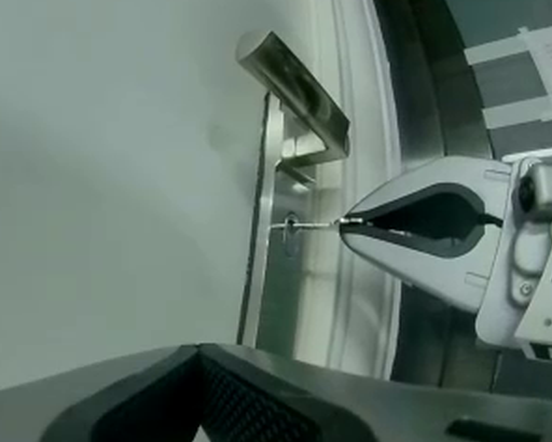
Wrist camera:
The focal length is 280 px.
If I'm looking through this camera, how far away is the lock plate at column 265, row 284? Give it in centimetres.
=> 21 centimetres from the camera.
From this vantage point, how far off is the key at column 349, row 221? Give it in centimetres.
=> The key at column 349, row 221 sits about 21 centimetres away.
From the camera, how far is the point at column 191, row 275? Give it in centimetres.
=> Looks like 17 centimetres.
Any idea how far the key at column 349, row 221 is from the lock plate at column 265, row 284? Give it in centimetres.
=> Around 8 centimetres.
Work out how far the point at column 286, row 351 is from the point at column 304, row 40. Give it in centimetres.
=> It comes to 35 centimetres.
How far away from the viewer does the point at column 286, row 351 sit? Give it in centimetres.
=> Estimated at 23 centimetres.
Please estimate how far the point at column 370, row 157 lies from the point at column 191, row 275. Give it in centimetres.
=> That's roughly 25 centimetres.
